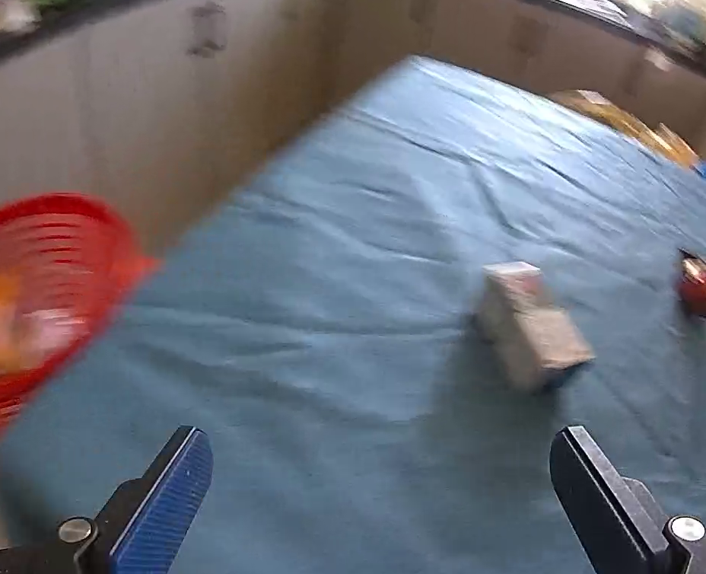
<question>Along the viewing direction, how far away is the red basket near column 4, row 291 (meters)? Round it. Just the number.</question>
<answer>0.31</answer>
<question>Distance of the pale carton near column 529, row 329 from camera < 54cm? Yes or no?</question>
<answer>Yes.</answer>
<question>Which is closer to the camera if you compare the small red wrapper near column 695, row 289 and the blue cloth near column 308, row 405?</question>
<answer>blue cloth</answer>
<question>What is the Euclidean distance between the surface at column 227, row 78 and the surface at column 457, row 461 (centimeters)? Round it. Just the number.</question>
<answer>125</answer>
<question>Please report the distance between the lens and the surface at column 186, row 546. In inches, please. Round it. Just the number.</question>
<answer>7</answer>
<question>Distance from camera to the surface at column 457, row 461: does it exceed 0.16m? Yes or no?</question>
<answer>Yes.</answer>
